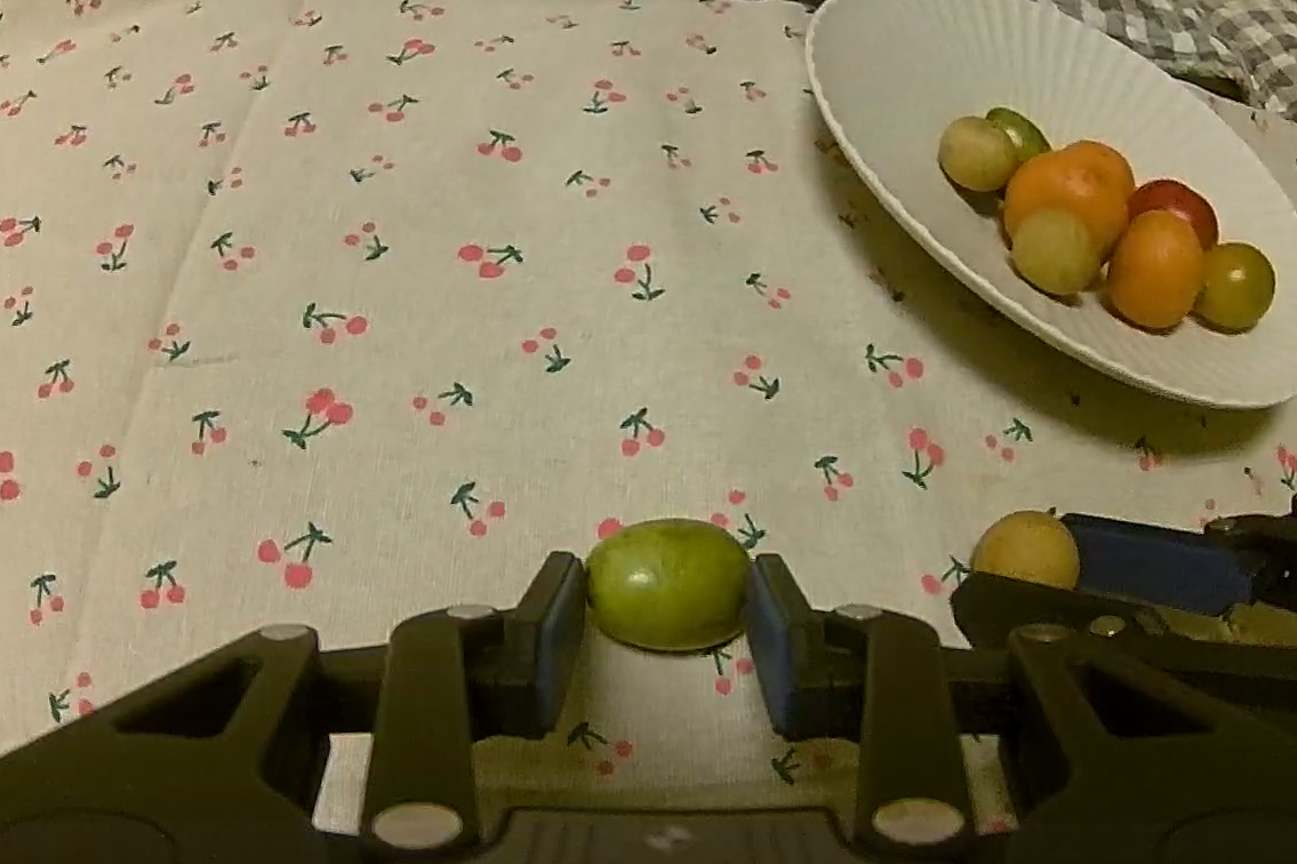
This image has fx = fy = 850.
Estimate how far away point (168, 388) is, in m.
0.19
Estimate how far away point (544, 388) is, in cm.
20.9
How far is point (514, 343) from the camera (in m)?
0.22
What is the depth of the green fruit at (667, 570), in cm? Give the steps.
Real span ≈ 2.6 cm
Edge pixels: (667, 519), (667, 654)
Span in pixels = 654 - 519 = 135 px
Distance from the camera = focal length × real span / span in pixels = 850 × 2.6 / 135 = 16.4 cm
